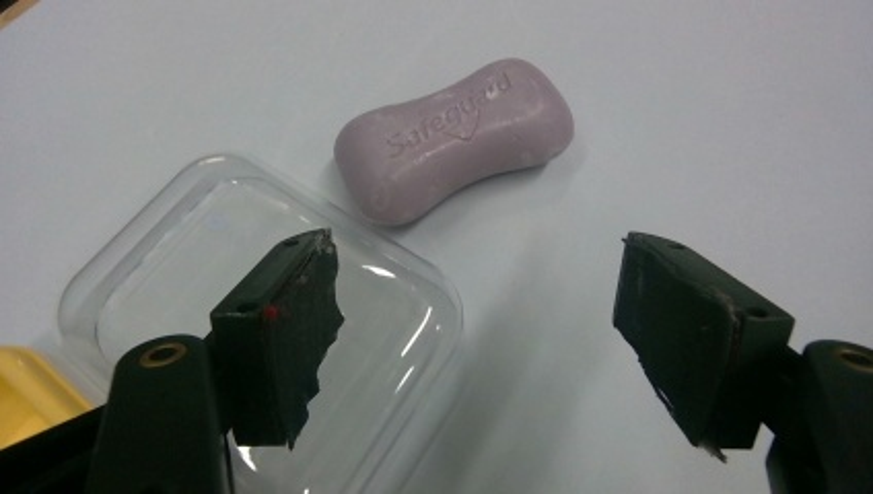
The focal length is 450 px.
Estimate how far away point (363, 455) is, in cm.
15.2
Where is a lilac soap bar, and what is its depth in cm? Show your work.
Pixel: (489, 128)
Edges: (346, 185), (558, 94)
Apparent size = √((558 − 346)² + (185 − 94)²) = 231 px
Real size ≈ 9.1 cm
Distance = focal length × real size / apparent size = 450 × 9.1 / 231 = 17.7 cm
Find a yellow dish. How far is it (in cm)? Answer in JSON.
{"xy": [40, 400], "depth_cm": 13.0}
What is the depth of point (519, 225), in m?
0.184
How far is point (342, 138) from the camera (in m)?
0.172
